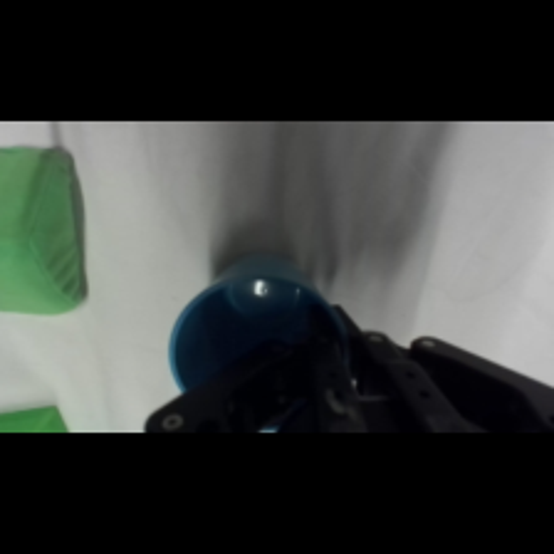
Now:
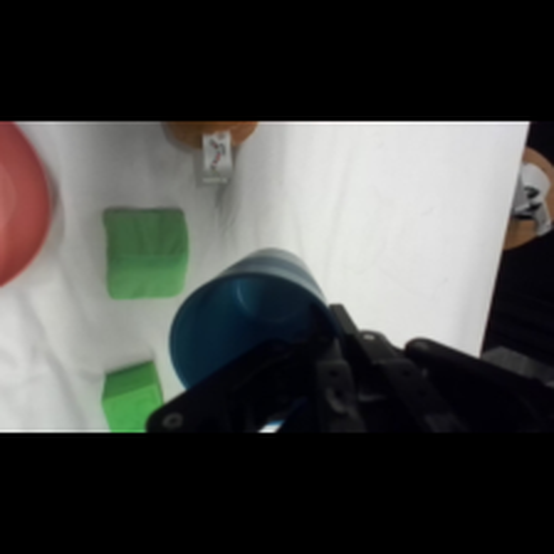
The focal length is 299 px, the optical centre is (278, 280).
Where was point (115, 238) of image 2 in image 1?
out of view
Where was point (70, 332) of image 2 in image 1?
out of view
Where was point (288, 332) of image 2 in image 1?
moved
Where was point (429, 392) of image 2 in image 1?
on the gripper
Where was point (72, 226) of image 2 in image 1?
out of view
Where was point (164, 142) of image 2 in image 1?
out of view
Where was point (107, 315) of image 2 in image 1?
out of view
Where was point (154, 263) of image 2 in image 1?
out of view
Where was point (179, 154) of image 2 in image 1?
out of view
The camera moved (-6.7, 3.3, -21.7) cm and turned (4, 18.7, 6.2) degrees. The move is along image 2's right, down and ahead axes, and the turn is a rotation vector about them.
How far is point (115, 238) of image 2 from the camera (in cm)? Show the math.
In image 1: out of view, so can't triangulate
Depth by eye ~ 29.2 cm
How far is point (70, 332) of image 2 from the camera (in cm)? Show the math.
In image 1: out of view, so can't triangulate
Depth by eye ~ 32.8 cm
